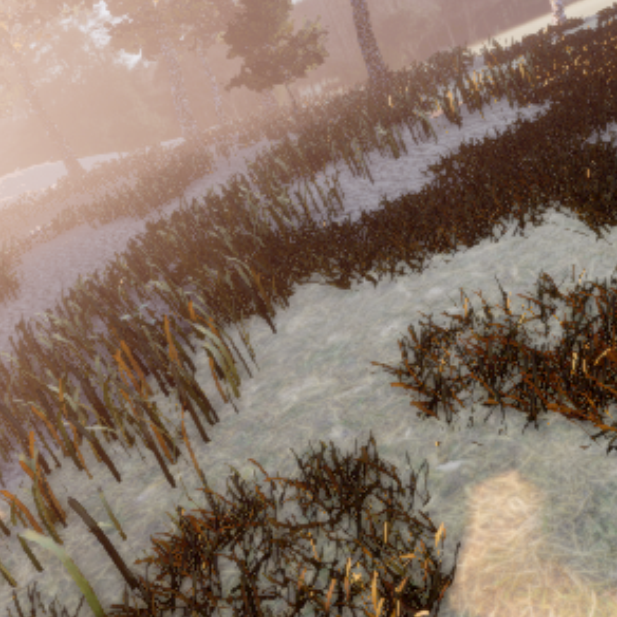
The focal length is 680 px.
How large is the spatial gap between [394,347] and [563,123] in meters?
7.65

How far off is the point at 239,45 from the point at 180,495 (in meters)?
34.7

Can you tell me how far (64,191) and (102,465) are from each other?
47364 mm

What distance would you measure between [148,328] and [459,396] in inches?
272

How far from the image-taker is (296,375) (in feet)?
28.6

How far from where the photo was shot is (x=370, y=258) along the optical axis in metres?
11.5

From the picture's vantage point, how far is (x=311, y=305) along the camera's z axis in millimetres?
11169

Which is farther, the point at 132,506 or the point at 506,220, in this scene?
the point at 506,220

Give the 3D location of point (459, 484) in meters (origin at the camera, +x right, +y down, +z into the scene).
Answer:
(1.21, 1.37, 5.60)

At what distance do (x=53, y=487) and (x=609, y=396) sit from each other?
6813mm

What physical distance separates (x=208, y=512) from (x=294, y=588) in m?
1.53

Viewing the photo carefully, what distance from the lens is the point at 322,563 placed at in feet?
16.7

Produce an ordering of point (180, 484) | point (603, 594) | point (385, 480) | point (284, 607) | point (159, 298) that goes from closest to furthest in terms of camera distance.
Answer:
point (603, 594), point (284, 607), point (385, 480), point (180, 484), point (159, 298)

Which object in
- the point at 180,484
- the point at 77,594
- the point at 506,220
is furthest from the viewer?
the point at 506,220

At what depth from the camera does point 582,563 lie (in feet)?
14.7

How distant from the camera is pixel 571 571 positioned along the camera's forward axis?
14.6 feet

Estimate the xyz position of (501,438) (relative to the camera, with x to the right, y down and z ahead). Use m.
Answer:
(1.64, 1.06, 5.89)

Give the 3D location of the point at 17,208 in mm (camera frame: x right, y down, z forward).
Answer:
(-21825, -7748, 50255)

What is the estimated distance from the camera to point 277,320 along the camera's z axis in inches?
447

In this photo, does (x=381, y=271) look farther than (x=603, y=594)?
Yes

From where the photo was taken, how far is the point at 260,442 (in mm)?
7531

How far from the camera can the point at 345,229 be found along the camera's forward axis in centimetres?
1289

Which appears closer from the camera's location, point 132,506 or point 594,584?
point 594,584
